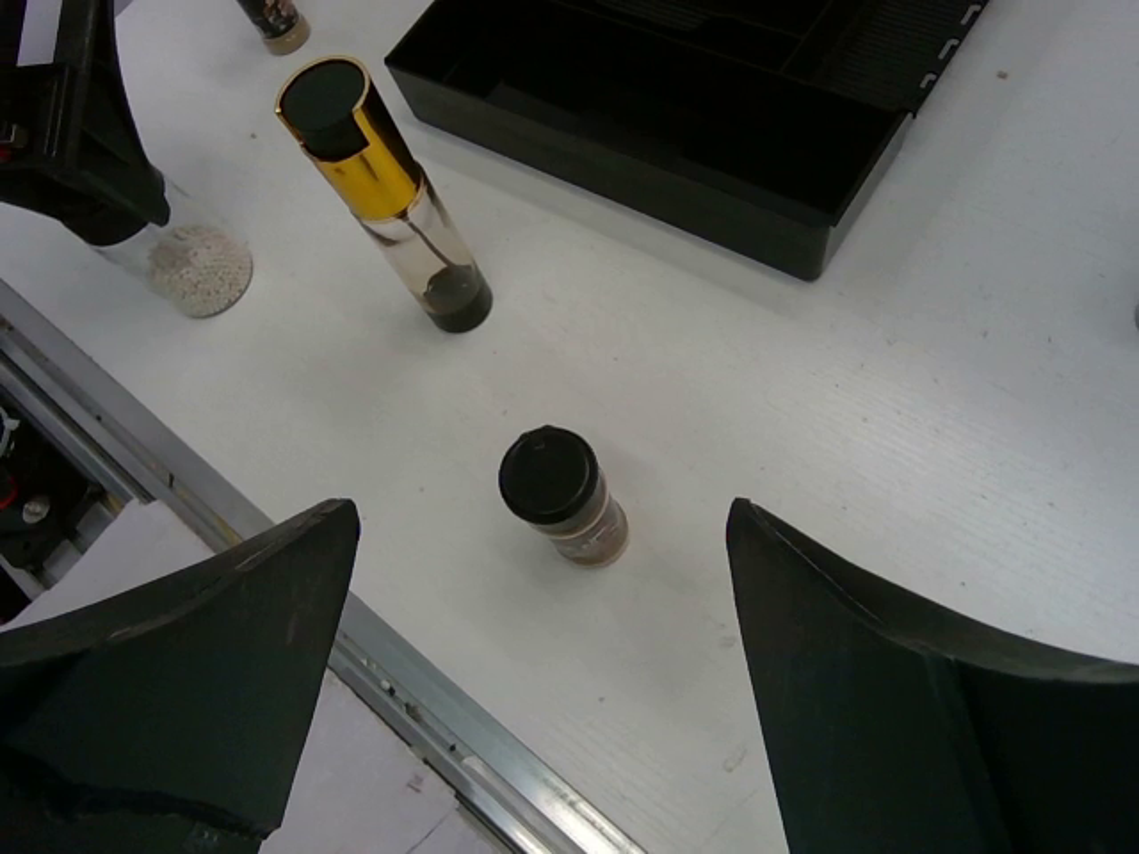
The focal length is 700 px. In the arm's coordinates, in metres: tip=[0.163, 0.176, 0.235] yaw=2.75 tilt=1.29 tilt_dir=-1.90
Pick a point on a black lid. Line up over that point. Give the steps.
Black lid: pixel (547, 475)
Going straight down, the gripper lands at: (654, 640)
Offset right in the image ≈ -0.029 m
Offset up in the image ≈ 0.052 m
Image right, in the arm's axes = (cos(yaw), sin(yaw)) = (cos(2.75), sin(2.75)) = (-0.924, 0.382)
Image up, in the arm's axes = (-sin(yaw), cos(yaw)) = (-0.382, -0.924)
Move = offset right × image right + offset up × image up = -0.029 × (-0.924, 0.382) + 0.052 × (-0.382, -0.924) = (0.007, -0.059) m
Goal = tip + move = (0.163, 0.176) + (0.007, -0.059) = (0.170, 0.117) m
Length of the move = √(0.007² + (-0.059)²) = 0.059 m
Already lined up (within 0.02 m)? 0.059 ≥ 0.02, so no
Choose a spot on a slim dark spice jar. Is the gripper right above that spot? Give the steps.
Slim dark spice jar: pixel (330, 107)
Going straight down, the gripper lands at: (654, 640)
Offset right in the image ≈ -0.107 m
Offset up in the image ≈ 0.194 m
Image right, in the arm's axes = (cos(yaw), sin(yaw)) = (cos(2.75), sin(2.75)) = (-0.924, 0.382)
Image up, in the arm's axes = (-sin(yaw), cos(yaw)) = (-0.382, -0.924)
Move = offset right × image right + offset up × image up = -0.107 × (-0.924, 0.382) + 0.194 × (-0.382, -0.924) = (0.025, -0.220) m
Goal = tip + move = (0.163, 0.176) + (0.025, -0.220) = (0.188, -0.044) m
Length of the move = √(0.025² + (-0.220)²) = 0.221 m
Lined up (within 0.02 m)? 0.221 ≥ 0.02, so no
